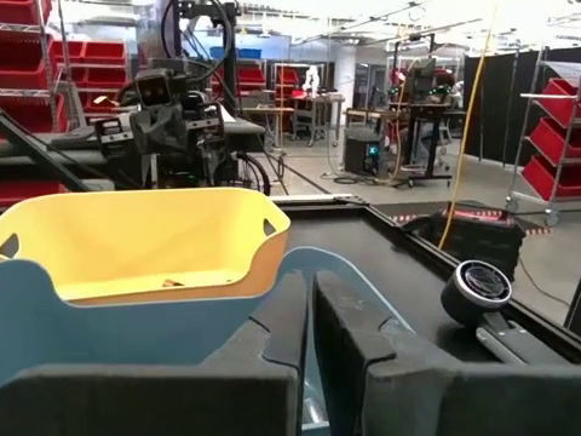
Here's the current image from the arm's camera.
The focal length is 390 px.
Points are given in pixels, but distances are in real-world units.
* **distance pixel x=53, y=135 to pixel x=517, y=120:** 4.60 metres
* **viewer distance to pixel x=53, y=135:** 1.23 metres
* **pixel x=419, y=153 depth value:** 5.44 metres
* **pixel x=517, y=120-pixel x=139, y=257 closer to camera:** pixel x=139, y=257
* **estimated depth of pixel x=356, y=97:** 5.75 metres
* **camera range to pixel x=449, y=33:** 5.34 metres
